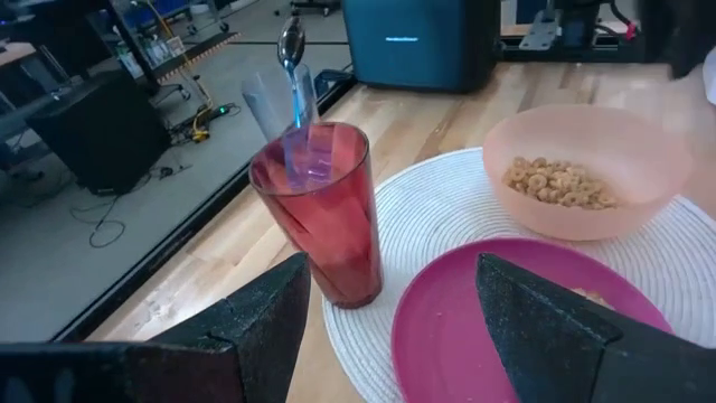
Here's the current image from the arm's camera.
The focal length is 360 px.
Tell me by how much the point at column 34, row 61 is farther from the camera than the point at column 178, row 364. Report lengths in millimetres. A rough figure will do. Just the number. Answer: 2192
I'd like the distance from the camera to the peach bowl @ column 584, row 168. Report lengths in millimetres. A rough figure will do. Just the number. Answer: 405
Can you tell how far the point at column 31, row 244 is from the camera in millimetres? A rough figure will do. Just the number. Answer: 2081
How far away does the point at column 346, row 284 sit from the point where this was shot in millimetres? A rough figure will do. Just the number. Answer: 313
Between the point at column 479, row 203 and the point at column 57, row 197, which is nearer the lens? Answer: point at column 479, row 203
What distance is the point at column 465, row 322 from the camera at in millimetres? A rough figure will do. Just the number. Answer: 306
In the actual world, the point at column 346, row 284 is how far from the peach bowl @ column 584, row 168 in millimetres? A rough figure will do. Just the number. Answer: 301
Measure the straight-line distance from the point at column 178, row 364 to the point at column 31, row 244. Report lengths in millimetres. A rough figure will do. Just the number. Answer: 2788
